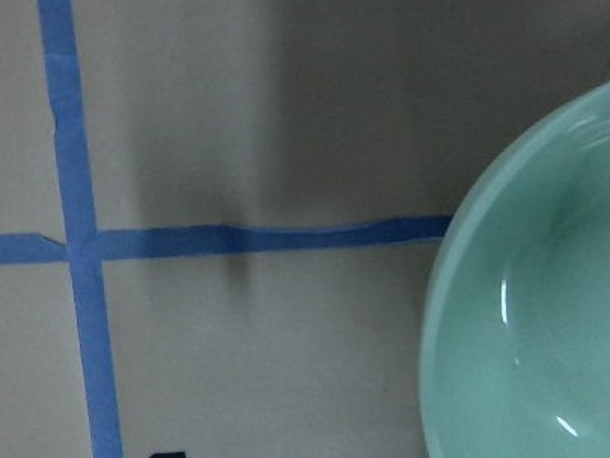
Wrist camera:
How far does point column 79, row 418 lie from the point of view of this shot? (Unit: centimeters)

23.4 cm.

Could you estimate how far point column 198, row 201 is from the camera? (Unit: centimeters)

22.0 cm.

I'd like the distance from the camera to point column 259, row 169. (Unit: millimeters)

218 mm.

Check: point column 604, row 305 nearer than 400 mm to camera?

Yes.

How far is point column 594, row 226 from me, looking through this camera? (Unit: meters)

0.213 m.

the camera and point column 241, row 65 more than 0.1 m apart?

Yes.

